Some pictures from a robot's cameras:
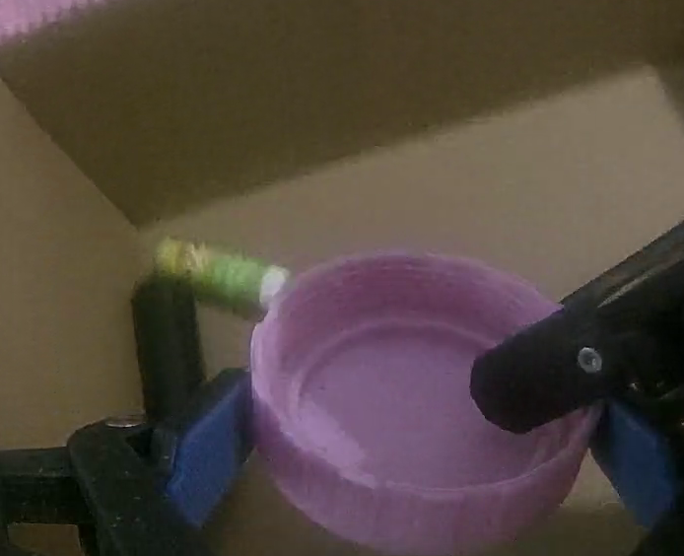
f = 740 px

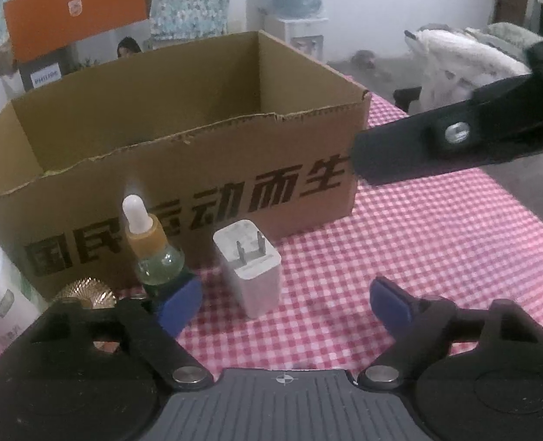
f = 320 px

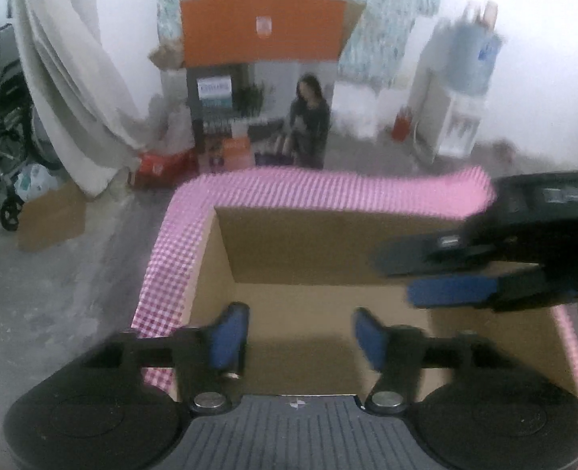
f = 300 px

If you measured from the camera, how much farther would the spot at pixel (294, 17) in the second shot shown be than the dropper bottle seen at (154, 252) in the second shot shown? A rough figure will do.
about 126 cm
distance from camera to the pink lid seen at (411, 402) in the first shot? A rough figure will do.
about 16 cm
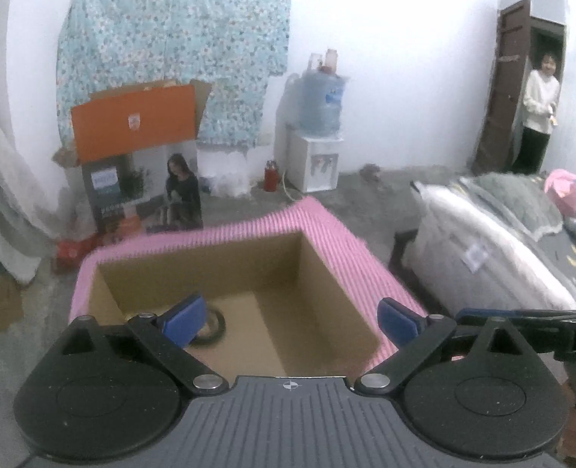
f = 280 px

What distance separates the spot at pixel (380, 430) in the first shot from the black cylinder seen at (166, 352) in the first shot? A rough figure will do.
about 11 cm
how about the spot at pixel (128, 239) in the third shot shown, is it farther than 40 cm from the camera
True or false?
true
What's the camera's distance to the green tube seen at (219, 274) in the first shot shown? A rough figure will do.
about 26 cm
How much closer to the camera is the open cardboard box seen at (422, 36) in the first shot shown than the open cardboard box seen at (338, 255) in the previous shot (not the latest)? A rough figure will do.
7 cm
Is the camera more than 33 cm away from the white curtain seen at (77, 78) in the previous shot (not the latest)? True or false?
true
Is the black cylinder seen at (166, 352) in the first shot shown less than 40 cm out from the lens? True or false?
true
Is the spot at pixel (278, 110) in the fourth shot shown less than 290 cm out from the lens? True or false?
true
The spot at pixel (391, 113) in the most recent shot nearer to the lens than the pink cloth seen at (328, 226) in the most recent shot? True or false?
false
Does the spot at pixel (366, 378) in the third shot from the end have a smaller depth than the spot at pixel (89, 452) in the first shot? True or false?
true
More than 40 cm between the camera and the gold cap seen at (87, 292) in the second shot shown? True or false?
false
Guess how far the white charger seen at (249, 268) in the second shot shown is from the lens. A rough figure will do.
about 18 cm
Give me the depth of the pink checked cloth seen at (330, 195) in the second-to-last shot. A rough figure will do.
about 44 cm
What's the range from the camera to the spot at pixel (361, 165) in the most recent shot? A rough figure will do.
about 213 cm
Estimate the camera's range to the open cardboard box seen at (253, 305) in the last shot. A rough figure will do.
about 44 cm
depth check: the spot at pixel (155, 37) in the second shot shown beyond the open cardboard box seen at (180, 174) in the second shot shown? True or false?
true
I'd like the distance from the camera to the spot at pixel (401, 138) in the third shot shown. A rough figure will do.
about 149 cm
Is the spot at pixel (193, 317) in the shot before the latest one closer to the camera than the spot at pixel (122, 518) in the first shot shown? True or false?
false
